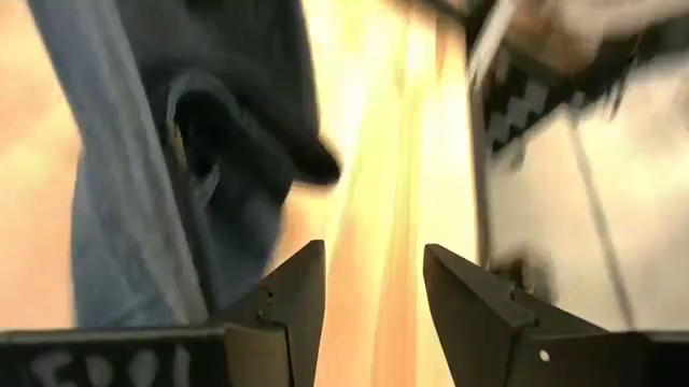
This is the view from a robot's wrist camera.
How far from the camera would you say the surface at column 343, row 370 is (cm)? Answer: 23 centimeters.
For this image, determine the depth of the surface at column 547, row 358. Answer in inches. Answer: 2 inches.
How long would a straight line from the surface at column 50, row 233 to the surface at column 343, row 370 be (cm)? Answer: 19 centimeters.
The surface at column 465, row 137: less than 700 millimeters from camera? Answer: Yes.
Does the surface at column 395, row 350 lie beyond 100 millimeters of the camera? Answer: Yes.
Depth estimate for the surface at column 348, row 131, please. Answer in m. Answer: 0.34 meters.
